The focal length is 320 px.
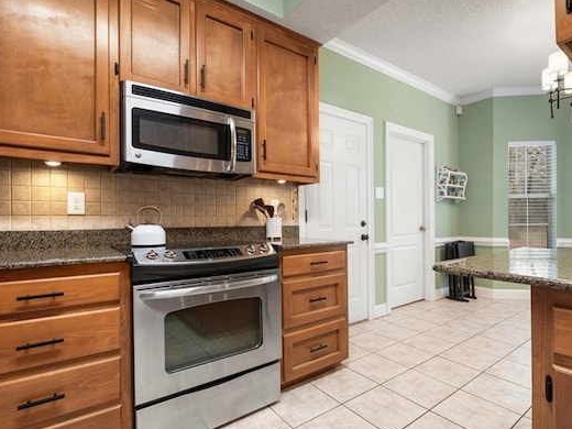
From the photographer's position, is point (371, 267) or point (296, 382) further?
point (371, 267)

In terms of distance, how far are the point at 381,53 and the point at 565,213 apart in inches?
126

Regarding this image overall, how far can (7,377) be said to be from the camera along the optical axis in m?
1.23

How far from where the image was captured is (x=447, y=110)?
14.7ft

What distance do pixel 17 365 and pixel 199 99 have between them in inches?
58.9

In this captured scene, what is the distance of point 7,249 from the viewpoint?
1678mm

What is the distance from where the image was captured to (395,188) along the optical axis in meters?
3.76

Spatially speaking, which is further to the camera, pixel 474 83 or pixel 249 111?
pixel 474 83

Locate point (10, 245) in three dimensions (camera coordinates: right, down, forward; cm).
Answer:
(-140, 16, 169)

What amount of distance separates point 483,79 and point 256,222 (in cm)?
360

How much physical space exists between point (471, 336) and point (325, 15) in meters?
2.95

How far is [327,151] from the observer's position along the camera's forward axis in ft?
9.89

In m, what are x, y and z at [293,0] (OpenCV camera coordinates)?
(0.05, -1.40, 2.11)

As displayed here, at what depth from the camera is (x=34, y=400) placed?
1.27 m

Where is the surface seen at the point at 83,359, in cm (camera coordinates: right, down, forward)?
(-84, 61, 136)

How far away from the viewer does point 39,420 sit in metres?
1.28

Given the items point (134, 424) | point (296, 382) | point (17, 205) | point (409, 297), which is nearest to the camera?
point (134, 424)

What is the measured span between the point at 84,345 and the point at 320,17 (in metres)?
2.34

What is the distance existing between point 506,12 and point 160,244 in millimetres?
3283

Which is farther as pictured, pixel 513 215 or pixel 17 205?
pixel 513 215

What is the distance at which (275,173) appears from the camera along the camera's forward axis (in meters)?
2.28

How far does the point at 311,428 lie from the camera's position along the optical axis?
5.38 feet

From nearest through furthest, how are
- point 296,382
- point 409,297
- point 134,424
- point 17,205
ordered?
point 134,424 → point 17,205 → point 296,382 → point 409,297
